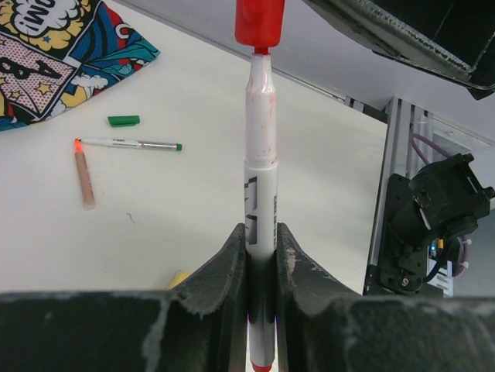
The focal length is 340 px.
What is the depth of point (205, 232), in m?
0.419
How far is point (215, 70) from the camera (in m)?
0.575
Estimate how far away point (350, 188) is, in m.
0.521
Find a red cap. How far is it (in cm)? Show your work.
Location: (257, 29)
Opposite edges: (235, 24), (281, 24)
Apparent size = 281 - 235 = 46 px
Physical size ≈ 1.0 cm
Distance from the camera = focal length · physical size / apparent size = 340 · 1.0 / 46 = 7.4 cm
